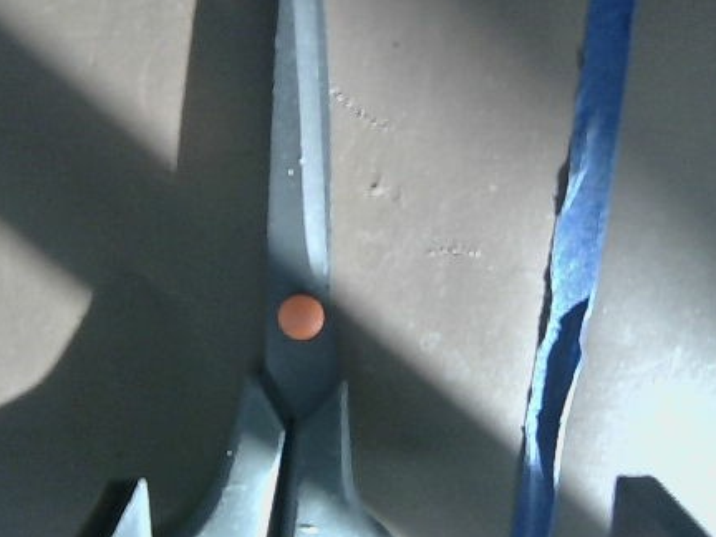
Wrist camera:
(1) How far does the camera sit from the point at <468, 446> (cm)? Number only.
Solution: 18.1
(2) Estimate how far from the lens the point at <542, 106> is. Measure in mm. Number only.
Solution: 168
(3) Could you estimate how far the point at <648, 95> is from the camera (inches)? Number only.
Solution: 6.6
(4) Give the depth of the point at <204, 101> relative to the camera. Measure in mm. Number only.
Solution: 163
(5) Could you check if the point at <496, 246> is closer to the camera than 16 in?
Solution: Yes.
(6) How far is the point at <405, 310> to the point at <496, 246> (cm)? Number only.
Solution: 2.5
